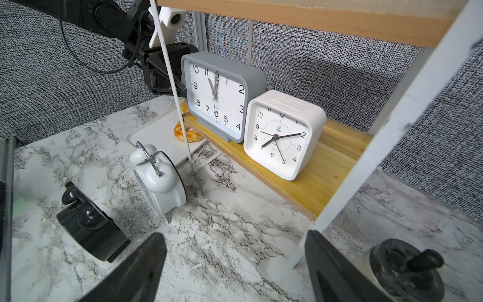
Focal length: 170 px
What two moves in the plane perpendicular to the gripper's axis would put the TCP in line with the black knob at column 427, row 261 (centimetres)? 20.6 right; 9.7 down
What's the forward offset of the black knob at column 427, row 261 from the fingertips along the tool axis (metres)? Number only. 0.051
